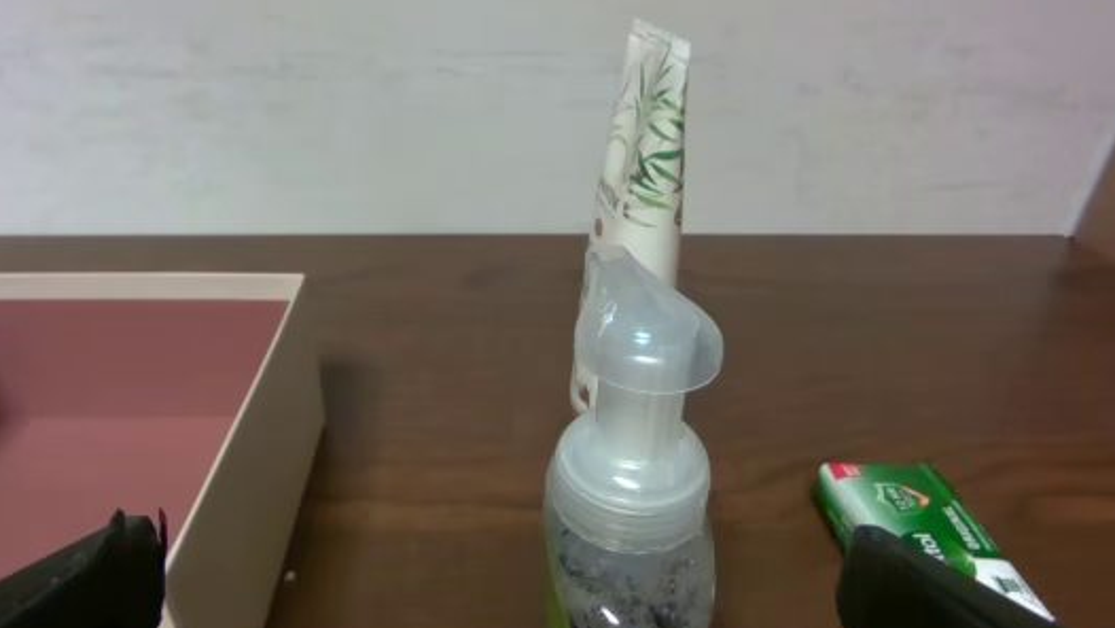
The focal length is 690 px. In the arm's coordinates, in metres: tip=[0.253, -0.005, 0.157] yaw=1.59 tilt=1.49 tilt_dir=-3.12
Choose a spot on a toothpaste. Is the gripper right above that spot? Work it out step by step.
Toothpaste: pixel (897, 497)
Going straight down, the gripper lands: below the picture
Error right in the picture ≈ 0.171 m
Error up in the picture ≈ 0.162 m
Picture right, in the arm's axes = (cos(yaw), sin(yaw)) = (cos(1.59), sin(1.59)) = (-0.019, 1.000)
Picture up, in the arm's axes = (-sin(yaw), cos(yaw)) = (-1.000, -0.019)
Move = error right × picture right + error up × picture up = 0.171 × (-0.019, 1.000) + 0.162 × (-1.000, -0.019) = (-0.165, 0.168) m
Goal = tip + move = (0.253, -0.005) + (-0.165, 0.168) = (0.088, 0.163) m
Distance to move = √((-0.165)² + 0.168²) = 0.235 m
Lined up (within 0.02 m)? 0.235 ≥ 0.02, so no
